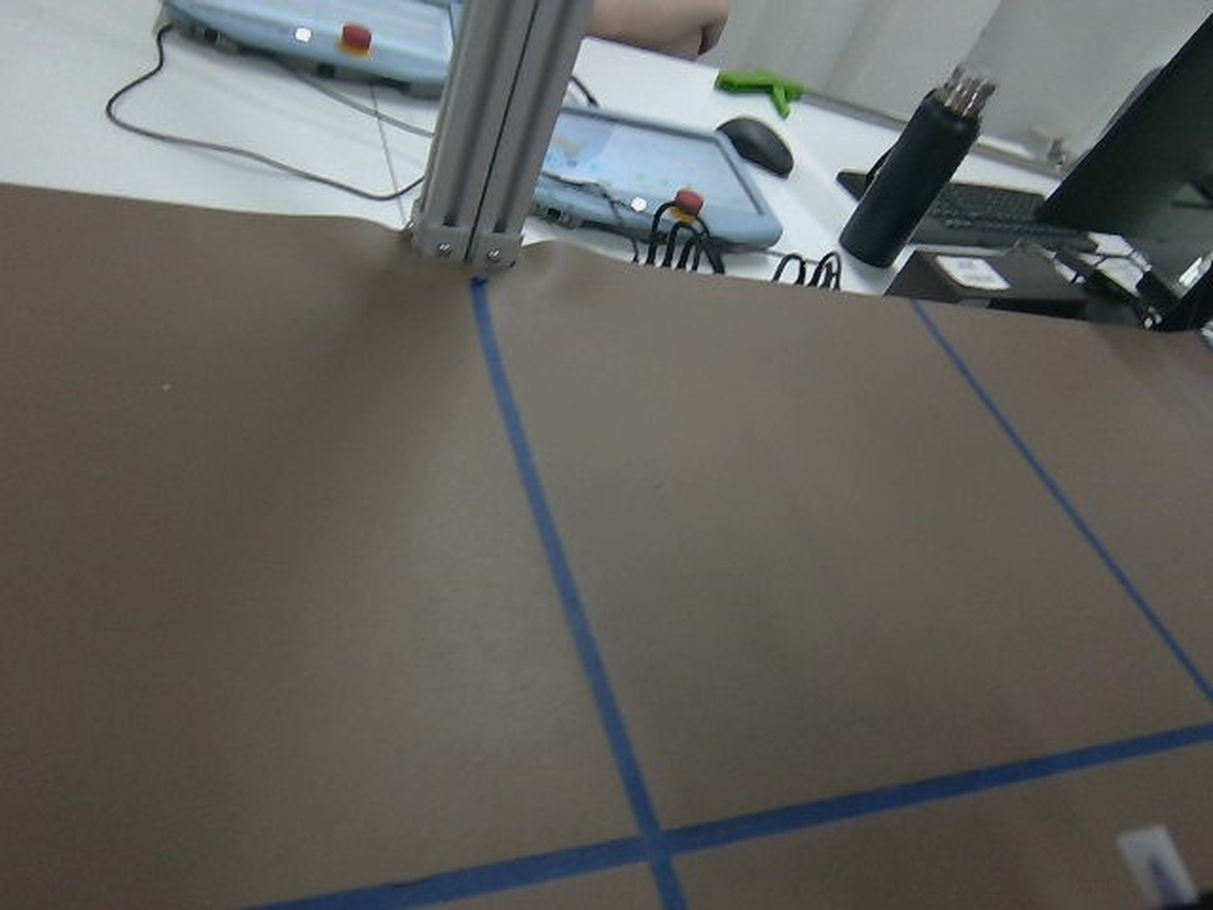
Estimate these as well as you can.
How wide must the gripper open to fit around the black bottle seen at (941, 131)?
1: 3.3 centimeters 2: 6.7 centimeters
2: 6.7 centimeters
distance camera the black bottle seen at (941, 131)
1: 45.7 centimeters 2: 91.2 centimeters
2: 91.2 centimeters
